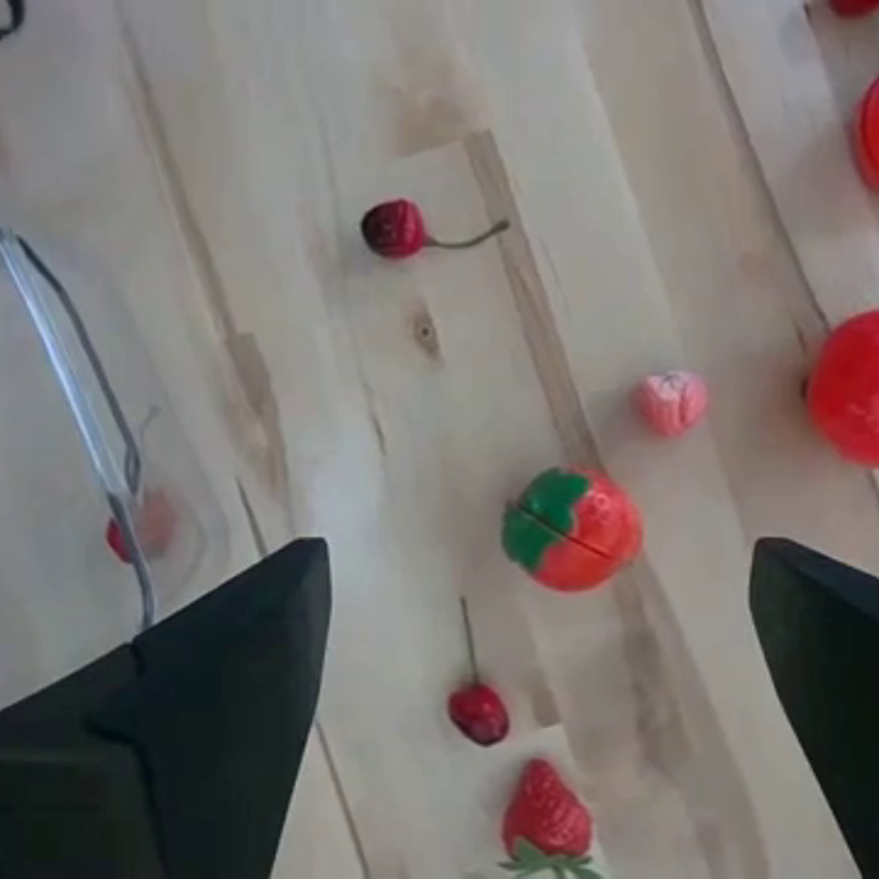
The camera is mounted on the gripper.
(1) Which way, left or right, is the correct direction to pan the camera to centre the red-green strawberry @ (575,523)?
Solution: right
(2) Would the small red toy strawberry @ (548,821) have a smaller row number than the red-green strawberry @ (575,523) in an image array where row 0 is the top?
Solution: no
